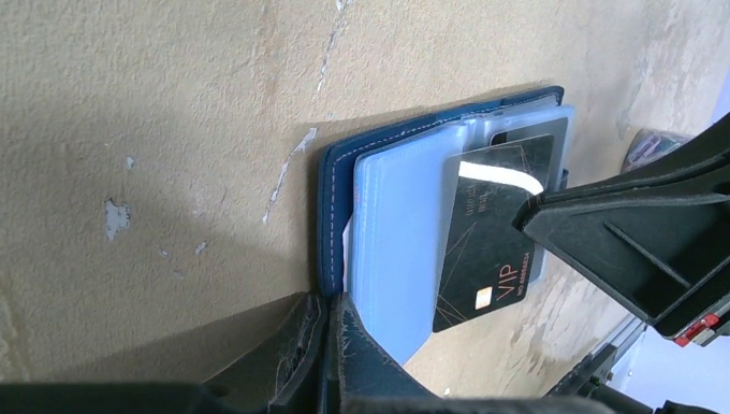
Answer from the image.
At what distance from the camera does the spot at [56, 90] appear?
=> I'd estimate 84 millimeters.
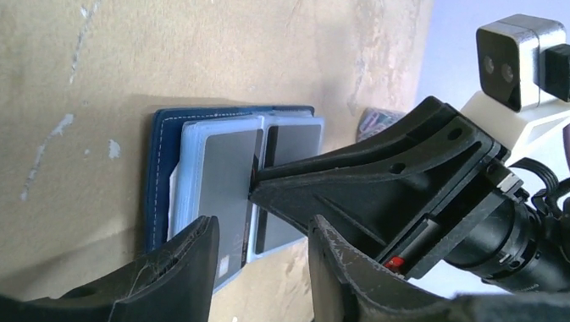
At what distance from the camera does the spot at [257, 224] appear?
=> I'd estimate 221 millimeters.
